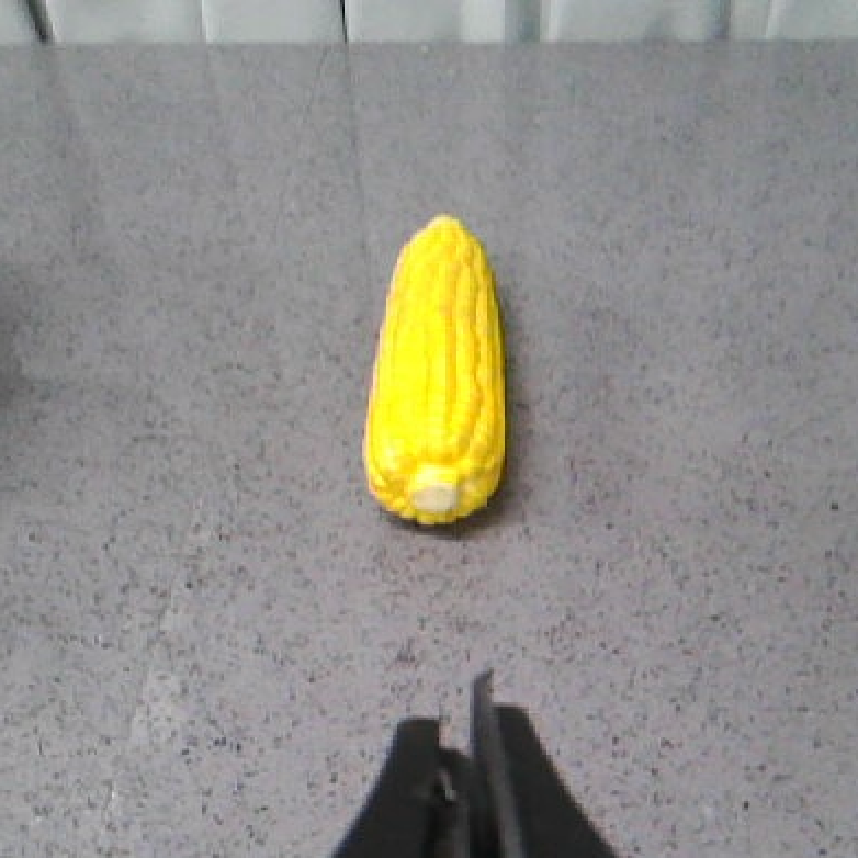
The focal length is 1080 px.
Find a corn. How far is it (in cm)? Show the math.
Pixel: (435, 429)
Edge pixels: (374, 369), (501, 369)
Apparent size = 501 − 374 = 127 px
Actual size ≈ 4.7 cm
Depth = focal length × actual size ÷ apparent size = 1080 × 4.7 ÷ 127 = 40.0 cm
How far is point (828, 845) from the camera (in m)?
0.308
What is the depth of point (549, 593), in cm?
37.4
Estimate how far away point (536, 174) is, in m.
0.579
